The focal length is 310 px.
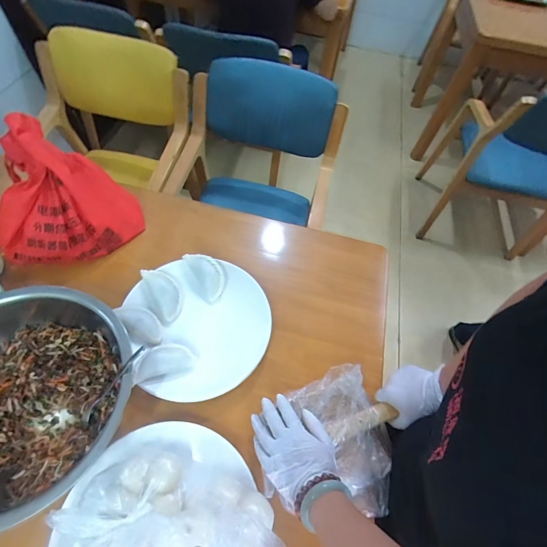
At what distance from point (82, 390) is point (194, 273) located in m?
0.29

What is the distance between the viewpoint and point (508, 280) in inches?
70.93

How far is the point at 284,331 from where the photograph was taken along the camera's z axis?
0.65m

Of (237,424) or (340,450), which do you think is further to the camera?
(237,424)

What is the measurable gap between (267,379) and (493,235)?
1761 mm

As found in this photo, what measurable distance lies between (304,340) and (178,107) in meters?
0.98

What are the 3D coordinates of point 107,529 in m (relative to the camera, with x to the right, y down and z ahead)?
(-0.222, 0.342, 0.406)

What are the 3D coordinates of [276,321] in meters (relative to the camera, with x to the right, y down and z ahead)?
(0.007, 0.103, 0.660)

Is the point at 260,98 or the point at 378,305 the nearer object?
the point at 378,305

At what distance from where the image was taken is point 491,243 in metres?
1.79

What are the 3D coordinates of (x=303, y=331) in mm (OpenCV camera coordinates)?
(65, 125, 660)

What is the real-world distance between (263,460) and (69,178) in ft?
2.06

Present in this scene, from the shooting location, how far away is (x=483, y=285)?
1815mm

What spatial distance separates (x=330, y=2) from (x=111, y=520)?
2317 mm

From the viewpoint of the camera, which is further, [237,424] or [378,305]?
[378,305]

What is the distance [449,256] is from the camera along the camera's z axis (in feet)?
6.08

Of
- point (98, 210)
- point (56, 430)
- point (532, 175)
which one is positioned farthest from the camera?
point (532, 175)

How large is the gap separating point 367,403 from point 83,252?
644 mm

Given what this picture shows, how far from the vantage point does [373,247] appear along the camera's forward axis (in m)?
0.78

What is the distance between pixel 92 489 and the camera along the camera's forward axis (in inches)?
16.95

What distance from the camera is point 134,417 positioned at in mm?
537

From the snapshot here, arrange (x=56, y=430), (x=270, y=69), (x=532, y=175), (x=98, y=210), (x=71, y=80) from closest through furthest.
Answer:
(x=56, y=430) < (x=98, y=210) < (x=270, y=69) < (x=71, y=80) < (x=532, y=175)

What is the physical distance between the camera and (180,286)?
647 millimetres
